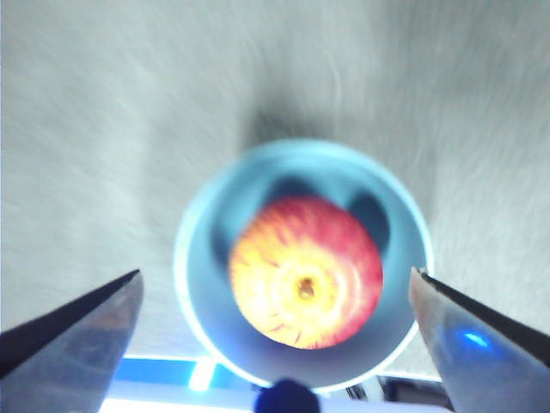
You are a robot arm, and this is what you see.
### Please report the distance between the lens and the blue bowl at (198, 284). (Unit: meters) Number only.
0.201

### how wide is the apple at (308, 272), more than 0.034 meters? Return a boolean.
True

